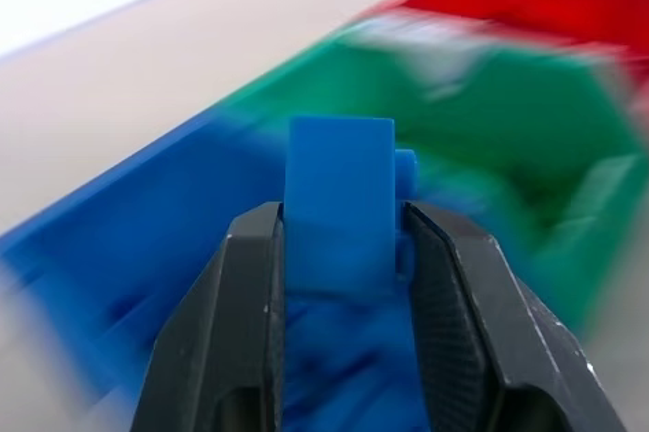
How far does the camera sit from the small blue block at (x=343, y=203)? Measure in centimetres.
9.2 cm, roughly.
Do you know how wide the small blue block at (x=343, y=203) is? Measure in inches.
0.7 in wide.
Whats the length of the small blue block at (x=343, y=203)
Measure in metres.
Best guess, 0.030 m.
